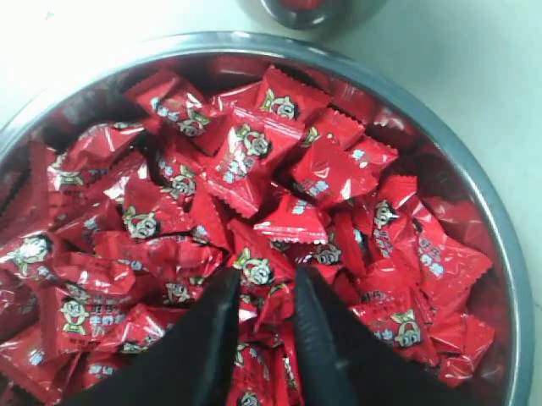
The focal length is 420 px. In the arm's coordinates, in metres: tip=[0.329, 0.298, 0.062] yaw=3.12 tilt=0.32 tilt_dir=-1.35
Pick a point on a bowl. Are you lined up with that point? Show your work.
Bowl: pixel (218, 61)
Where the gripper would land: (274, 265)
Gap right in the picture ≈ -0.025 m
Gap up in the picture ≈ 0.079 m
Picture right, in the arm's axes = (cos(yaw), sin(yaw)) = (cos(3.12), sin(3.12)) = (-1.000, 0.022)
Picture up, in the arm's axes = (-sin(yaw), cos(yaw)) = (-0.022, -1.000)
Move = gap right * picture right + gap up * picture up = -0.025 * (-1.000, 0.022) + 0.079 * (-0.022, -1.000) = (0.023, -0.080) m
Goal = tip + move = (0.329, 0.298) + (0.023, -0.080) = (0.352, 0.218) m
Length of the move = sqrt(0.023^2 + (-0.080)^2) = 0.083 m
Lined up (within 0.02 m)? 0.083 >= 0.02, so no
